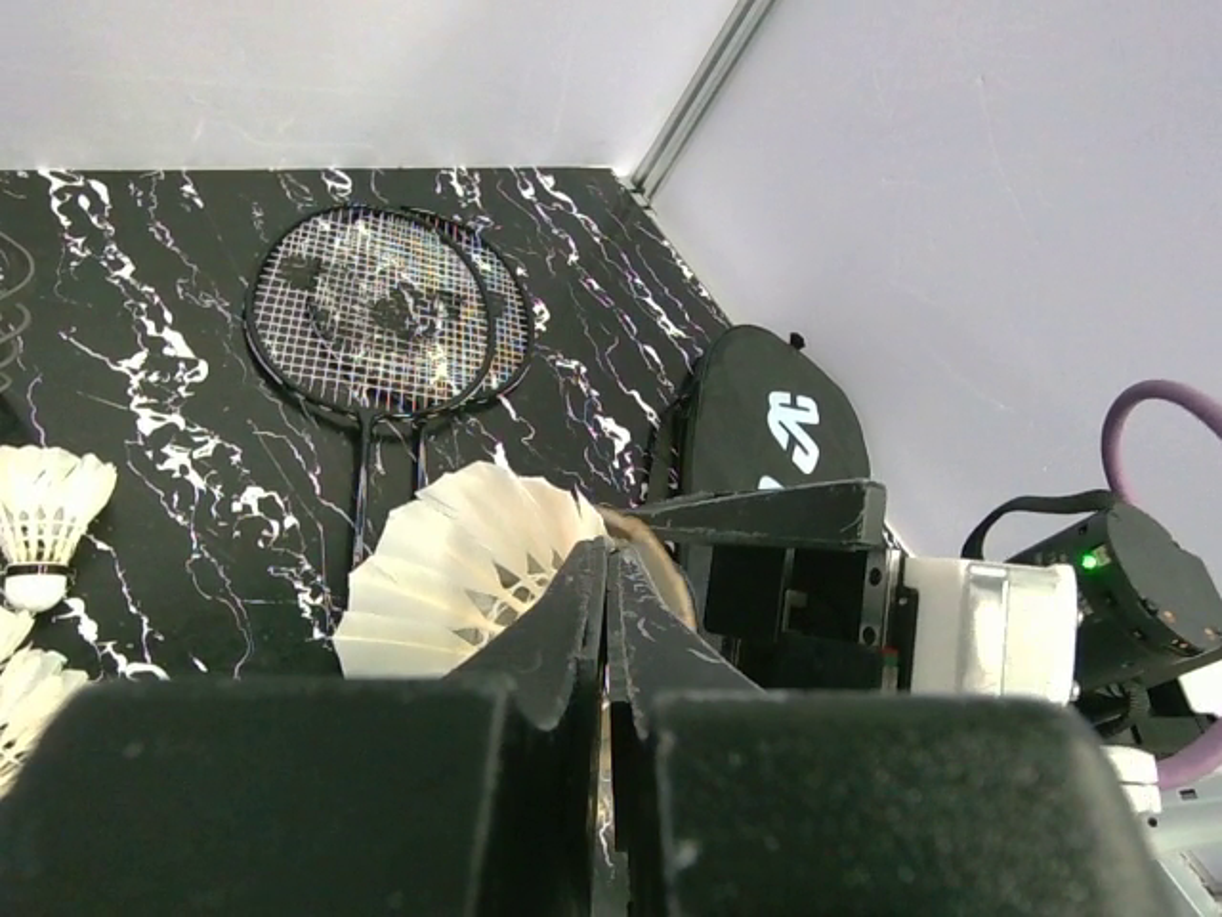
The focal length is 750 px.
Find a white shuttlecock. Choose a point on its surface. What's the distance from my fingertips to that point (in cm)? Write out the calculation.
Where the fingertips would meet: pixel (604, 562), depth ≈ 14.9 cm
White shuttlecock: pixel (52, 491), depth ≈ 39.7 cm
Ahead = object depth - fingertip depth = 39.7 - 14.9 = 24.8 cm
Right of the fingertips ≈ -30.1 cm
Down from the fingertips ≈ -0.5 cm
Distance = sqrt(ahead^2 + right^2 + down^2) = sqrt(24.8^2 + (-30.1)^2 + (-0.5)^2) = 39.0 cm
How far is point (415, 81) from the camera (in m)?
0.680
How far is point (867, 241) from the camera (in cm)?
82.5
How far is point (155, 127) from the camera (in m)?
0.581
